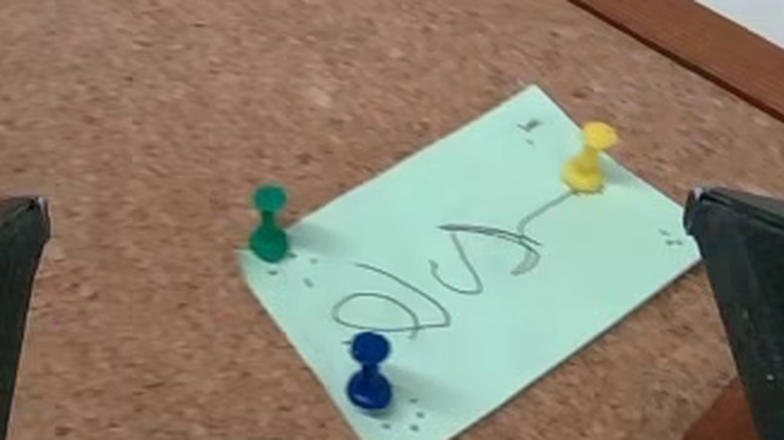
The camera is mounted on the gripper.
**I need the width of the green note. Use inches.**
About 2.0 in

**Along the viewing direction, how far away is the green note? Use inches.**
About 6.8 in

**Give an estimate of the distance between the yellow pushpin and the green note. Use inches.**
About 1.2 in

